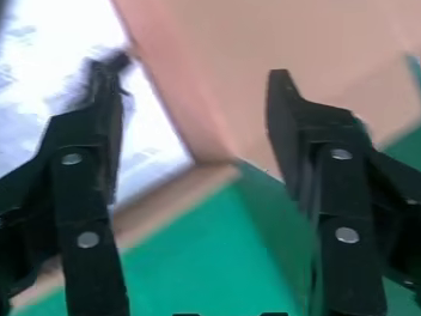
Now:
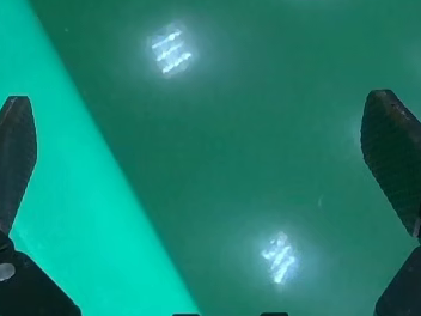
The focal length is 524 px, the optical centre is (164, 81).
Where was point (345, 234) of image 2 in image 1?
out of view
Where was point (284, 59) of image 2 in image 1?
out of view
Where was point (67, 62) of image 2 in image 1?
[295, 295]
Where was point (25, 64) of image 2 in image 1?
[252, 301]
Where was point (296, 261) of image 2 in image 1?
out of view
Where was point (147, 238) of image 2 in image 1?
out of view
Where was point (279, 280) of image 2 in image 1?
out of view
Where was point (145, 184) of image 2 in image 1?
out of view
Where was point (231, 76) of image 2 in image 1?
out of view
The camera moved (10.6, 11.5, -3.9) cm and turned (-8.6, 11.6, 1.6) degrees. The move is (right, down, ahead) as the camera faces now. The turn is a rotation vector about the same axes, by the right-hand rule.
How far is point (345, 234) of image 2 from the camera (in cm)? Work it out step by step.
Same point in image 1: out of view, so can't triangulate
Estimated depth ≈ 65.2 cm
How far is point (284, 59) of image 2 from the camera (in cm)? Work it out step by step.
Same point in image 1: out of view, so can't triangulate
Estimated depth ≈ 62.1 cm
